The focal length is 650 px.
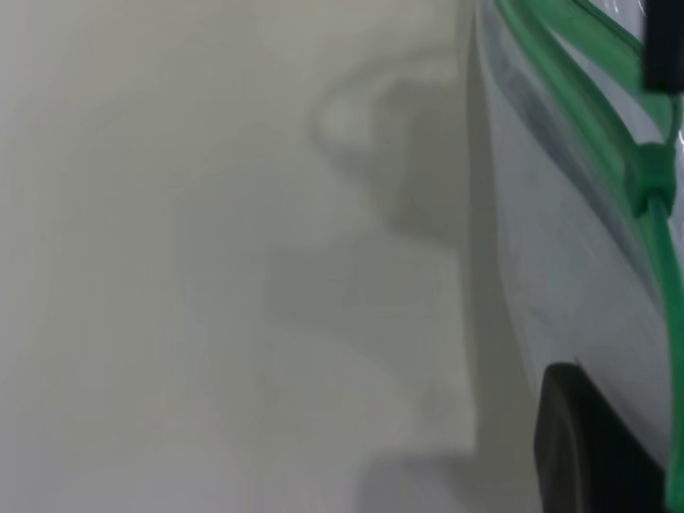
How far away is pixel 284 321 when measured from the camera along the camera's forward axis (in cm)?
25.4

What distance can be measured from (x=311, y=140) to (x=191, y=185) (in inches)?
2.10

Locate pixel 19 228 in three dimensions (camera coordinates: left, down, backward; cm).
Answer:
(13.9, -1.5, -27.9)

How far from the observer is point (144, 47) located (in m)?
0.295

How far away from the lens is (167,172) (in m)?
0.277

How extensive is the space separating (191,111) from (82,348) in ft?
0.356

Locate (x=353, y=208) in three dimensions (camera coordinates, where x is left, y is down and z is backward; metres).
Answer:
(-0.002, -0.022, -0.262)

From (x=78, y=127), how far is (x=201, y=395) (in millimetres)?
131

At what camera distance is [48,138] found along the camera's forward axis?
288mm

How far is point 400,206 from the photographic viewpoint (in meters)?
0.259

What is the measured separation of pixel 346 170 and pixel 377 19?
0.071 metres

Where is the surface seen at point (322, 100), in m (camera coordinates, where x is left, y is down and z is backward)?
(0.011, -0.069, -0.276)

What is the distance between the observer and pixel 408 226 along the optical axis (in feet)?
0.840

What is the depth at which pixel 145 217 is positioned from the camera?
0.273 m

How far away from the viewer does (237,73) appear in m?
0.285

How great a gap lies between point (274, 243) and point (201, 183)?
42 mm

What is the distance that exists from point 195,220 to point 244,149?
1.43 inches

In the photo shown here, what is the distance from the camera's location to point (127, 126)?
11.20 inches
